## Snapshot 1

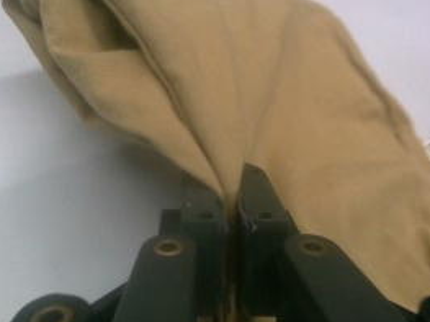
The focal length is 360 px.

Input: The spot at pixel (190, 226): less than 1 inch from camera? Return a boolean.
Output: false
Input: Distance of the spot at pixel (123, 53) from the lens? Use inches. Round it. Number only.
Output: 3
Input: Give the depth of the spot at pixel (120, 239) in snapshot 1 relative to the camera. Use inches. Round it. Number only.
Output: 5
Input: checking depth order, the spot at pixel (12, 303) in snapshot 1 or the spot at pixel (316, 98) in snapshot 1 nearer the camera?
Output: spot at pixel (12, 303) in snapshot 1
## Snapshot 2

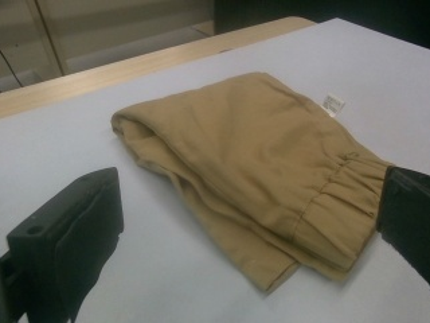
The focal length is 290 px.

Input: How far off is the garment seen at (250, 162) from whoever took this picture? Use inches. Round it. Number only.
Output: 9
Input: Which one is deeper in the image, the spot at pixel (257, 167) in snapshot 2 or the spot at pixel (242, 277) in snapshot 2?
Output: spot at pixel (257, 167) in snapshot 2
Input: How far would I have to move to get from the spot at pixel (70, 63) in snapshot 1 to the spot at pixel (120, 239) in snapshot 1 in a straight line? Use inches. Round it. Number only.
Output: 3
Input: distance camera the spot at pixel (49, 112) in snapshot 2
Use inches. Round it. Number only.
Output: 12
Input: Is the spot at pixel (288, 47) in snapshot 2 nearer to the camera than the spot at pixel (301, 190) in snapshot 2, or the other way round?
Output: spot at pixel (301, 190) in snapshot 2
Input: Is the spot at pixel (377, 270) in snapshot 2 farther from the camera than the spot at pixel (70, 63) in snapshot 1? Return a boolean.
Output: true
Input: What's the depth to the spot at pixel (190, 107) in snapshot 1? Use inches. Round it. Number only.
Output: 3
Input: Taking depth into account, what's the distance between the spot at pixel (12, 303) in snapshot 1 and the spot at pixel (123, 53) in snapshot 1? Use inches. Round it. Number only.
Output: 3
